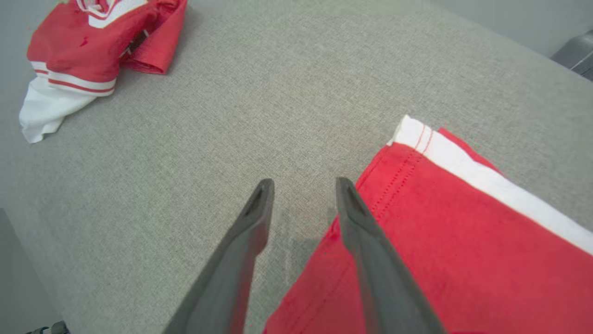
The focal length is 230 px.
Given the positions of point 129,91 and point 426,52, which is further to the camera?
point 129,91

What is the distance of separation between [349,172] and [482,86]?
144 millimetres

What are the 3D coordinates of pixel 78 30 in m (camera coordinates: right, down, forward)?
(-0.242, -0.150, 0.238)

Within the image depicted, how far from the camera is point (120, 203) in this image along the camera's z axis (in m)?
0.200

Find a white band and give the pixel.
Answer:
(494, 186)

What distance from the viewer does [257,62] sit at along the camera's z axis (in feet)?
0.736

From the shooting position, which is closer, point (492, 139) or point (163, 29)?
point (492, 139)

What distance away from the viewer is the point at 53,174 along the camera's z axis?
0.226 metres

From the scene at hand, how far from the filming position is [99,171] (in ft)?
0.700

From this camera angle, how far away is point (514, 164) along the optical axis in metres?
0.166

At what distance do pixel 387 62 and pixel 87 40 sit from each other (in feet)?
0.931

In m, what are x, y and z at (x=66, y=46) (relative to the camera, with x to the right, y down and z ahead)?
(-0.224, -0.117, 0.209)

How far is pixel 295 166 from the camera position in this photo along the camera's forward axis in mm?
183

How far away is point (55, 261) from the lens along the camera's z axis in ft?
0.671

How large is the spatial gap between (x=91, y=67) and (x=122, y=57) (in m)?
0.030

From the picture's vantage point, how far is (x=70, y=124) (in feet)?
0.783

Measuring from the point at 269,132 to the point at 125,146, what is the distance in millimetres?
142

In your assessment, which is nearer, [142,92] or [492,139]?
[492,139]
